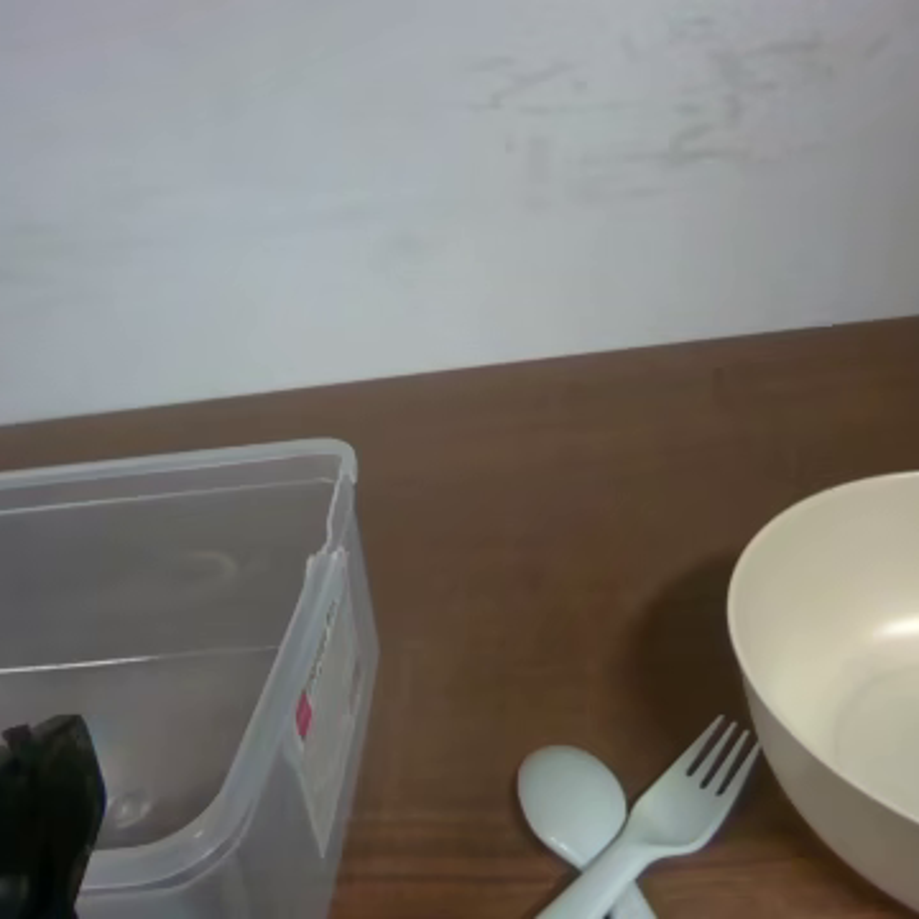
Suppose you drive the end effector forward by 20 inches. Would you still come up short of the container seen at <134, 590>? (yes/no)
no
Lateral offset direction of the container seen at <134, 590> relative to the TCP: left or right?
Left!
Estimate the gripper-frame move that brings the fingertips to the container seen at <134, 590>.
Left: 6.4 inches, down: 5.3 inches, forward: 9.2 inches
